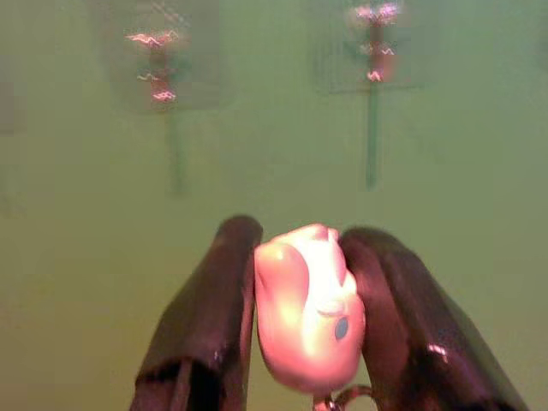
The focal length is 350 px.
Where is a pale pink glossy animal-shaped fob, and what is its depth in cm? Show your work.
Pixel: (311, 317)
Edges: (305, 226), (316, 394)
Size in pixels = sqrt((316 - 305)**2 + (394 - 226)**2) = 168 px
Physical size ~ 3.7 cm
Distance from the camera = focal length * physical size / size in pixels = 350 * 3.7 / 168 = 7.7 cm
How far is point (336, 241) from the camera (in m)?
0.09
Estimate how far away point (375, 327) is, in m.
0.07
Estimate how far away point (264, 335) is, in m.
0.07
